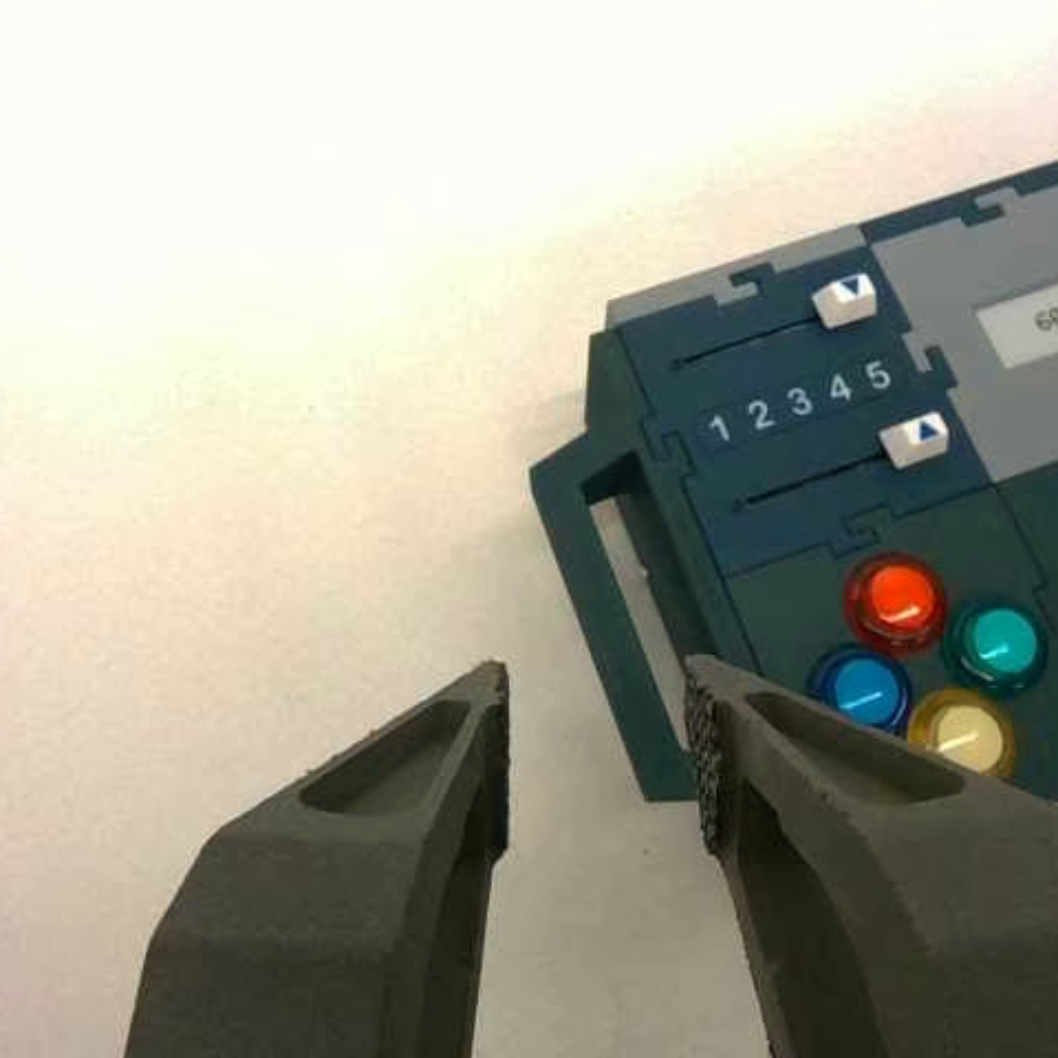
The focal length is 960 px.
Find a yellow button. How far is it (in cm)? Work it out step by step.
Position in the image: (962, 735)
Opposite edges: (915, 704), (1011, 747)
Span in the image = √((1011 - 915)² + (747 - 704)²) = 105 px
Physical span ≈ 3.0 cm
Depth = focal length · physical span / span in the image = 960 · 3.0 / 105 = 27.4 cm
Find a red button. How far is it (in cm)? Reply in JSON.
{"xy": [898, 598], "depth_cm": 30.0}
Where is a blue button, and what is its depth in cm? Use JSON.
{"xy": [862, 691], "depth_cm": 29.2}
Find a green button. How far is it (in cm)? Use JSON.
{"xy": [999, 644], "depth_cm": 29.5}
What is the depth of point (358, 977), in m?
0.07
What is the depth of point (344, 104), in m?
0.48
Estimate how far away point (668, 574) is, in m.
0.35
